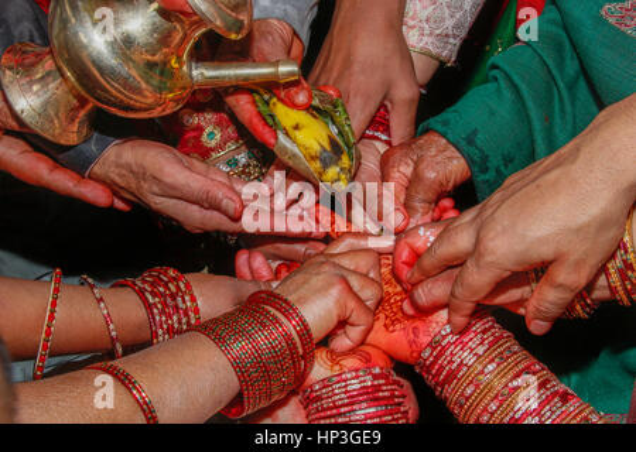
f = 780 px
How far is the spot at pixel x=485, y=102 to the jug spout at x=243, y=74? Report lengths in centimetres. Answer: approx. 22 cm
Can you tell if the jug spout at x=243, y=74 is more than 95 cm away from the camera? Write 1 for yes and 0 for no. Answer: 0
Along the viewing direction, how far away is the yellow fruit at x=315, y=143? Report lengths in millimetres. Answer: approx. 590 mm
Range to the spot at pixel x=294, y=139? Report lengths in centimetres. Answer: approx. 59 cm
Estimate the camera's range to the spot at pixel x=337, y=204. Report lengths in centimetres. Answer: approx. 65 cm
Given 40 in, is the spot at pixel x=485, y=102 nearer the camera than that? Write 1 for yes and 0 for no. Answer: 1
